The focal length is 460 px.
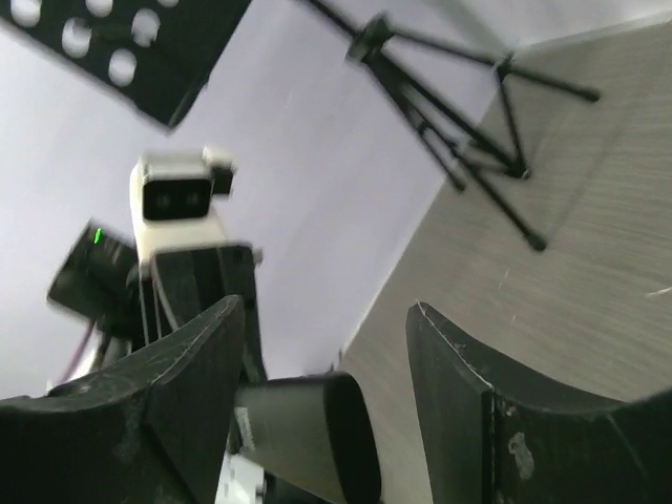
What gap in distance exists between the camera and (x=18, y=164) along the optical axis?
65.6 centimetres

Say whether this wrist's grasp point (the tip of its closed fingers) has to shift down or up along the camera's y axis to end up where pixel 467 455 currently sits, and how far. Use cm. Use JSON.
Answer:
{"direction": "down", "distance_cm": 1.9}

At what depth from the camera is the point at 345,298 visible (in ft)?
2.889

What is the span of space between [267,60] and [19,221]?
0.451 m

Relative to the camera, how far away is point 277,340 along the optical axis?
0.860 meters

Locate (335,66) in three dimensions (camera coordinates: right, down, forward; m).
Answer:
(-0.001, -0.310, 0.759)

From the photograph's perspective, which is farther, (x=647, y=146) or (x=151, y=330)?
(x=647, y=146)

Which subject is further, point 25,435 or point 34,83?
point 34,83

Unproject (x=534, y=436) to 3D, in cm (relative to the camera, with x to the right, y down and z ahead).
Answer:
(2.4, 2.2, 5.4)

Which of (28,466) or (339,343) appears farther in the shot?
(339,343)

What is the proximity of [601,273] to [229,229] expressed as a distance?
554 millimetres

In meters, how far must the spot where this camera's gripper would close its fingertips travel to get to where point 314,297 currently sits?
0.715

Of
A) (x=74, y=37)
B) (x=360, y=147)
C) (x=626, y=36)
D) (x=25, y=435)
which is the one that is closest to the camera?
(x=25, y=435)

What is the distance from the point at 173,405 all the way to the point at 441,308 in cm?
61.4

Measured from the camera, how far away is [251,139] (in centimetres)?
74.8

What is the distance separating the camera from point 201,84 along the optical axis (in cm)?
42.3

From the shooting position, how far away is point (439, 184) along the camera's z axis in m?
0.823

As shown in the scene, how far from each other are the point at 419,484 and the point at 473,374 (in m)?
0.537

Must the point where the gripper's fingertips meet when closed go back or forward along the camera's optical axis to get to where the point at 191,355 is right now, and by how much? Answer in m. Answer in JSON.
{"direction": "back", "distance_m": 0.057}

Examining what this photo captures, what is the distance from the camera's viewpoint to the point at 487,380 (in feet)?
0.255

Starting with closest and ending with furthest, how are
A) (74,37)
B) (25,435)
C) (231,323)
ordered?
1. (25,435)
2. (231,323)
3. (74,37)

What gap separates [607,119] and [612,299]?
0.831 feet

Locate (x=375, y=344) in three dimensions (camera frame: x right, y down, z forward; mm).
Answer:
(65, 155, 757)

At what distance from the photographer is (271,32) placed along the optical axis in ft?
2.340

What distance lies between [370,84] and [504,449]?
789 mm

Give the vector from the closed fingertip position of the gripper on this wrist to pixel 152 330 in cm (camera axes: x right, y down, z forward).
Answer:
(-11.2, 3.2, 13.6)

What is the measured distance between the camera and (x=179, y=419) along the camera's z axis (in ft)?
0.276
